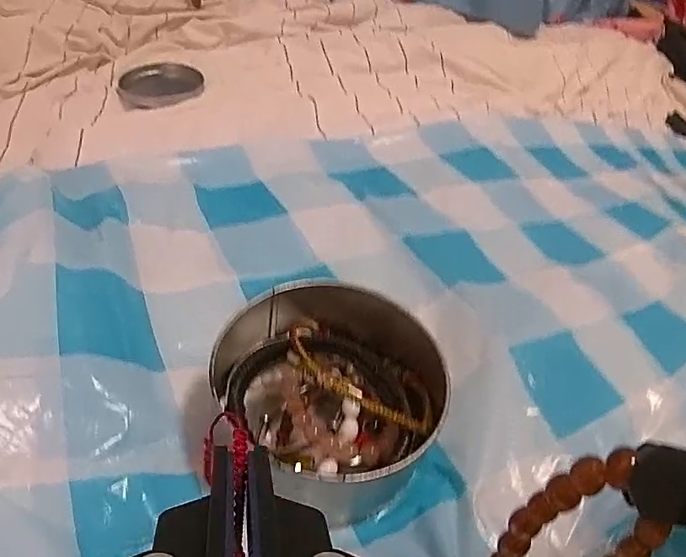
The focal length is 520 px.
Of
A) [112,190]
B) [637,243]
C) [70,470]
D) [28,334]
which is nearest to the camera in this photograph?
[70,470]

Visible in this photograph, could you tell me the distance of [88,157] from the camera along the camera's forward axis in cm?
40.1

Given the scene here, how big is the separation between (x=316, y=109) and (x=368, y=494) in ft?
1.49

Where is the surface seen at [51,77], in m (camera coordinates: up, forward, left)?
(0.276, 0.568, 0.364)

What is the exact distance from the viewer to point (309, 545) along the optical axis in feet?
0.28

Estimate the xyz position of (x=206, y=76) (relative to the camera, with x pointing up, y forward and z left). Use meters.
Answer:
(0.253, 0.592, 0.156)

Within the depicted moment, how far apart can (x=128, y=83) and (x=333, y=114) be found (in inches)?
9.52

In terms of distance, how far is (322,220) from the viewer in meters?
0.36

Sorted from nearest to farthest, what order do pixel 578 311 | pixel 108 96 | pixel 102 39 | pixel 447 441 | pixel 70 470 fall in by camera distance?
pixel 70 470, pixel 447 441, pixel 578 311, pixel 108 96, pixel 102 39

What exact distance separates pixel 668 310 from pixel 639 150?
366mm

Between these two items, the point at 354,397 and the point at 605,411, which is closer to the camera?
the point at 354,397

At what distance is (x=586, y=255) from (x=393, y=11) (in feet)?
2.18

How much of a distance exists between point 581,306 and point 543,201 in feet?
0.49

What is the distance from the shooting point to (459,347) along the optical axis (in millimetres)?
271

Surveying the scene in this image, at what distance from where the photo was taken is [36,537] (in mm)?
149

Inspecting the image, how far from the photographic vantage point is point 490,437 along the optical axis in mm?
225

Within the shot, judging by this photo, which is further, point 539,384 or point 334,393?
point 539,384

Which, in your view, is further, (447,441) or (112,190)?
(112,190)

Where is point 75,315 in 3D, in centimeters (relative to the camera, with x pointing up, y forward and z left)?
(-1.6, 21.4, 12.1)

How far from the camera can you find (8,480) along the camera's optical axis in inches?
6.26

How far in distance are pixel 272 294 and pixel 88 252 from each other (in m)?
0.11

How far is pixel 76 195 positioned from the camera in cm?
31.9

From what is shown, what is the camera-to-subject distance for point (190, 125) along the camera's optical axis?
47.1cm
